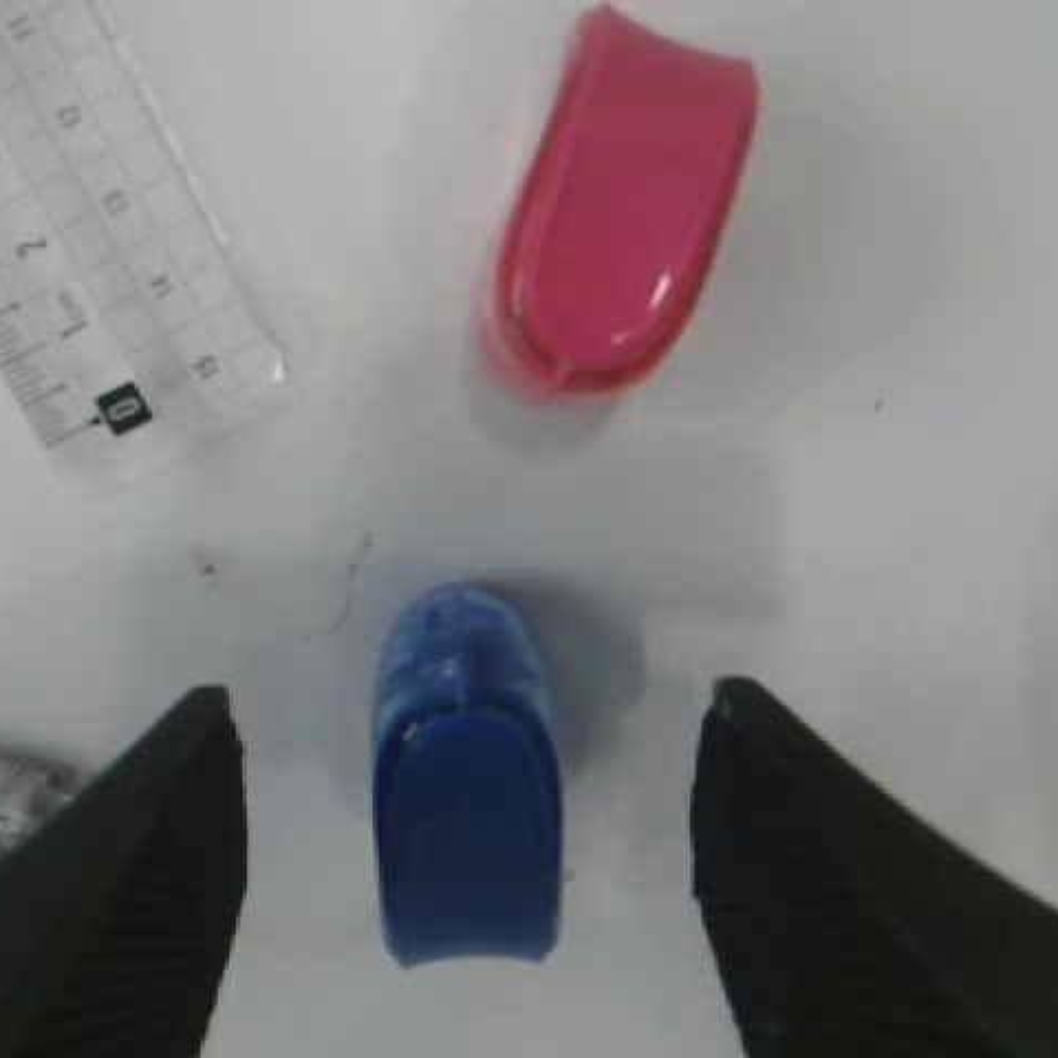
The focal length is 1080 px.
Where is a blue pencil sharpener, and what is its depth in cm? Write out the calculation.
Position in the image: (466, 781)
Edges: (373, 774), (558, 774)
Size in the image = 558 - 373 = 185 px
Actual size ~ 1.9 cm
Depth = focal length * actual size / size in the image = 1080 * 1.9 / 185 = 11.1 cm
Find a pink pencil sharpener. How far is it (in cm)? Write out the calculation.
Position in the image: (624, 208)
Edges: (524, 186), (713, 254)
Size in the image = sqrt((713 - 524)**2 + (254 - 186)**2) = 201 px
Actual size ~ 1.8 cm
Depth = focal length * actual size / size in the image = 1080 * 1.8 / 201 = 9.7 cm
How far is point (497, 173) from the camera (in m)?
0.131
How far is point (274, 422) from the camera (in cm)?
13.6
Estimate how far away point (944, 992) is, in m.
0.065
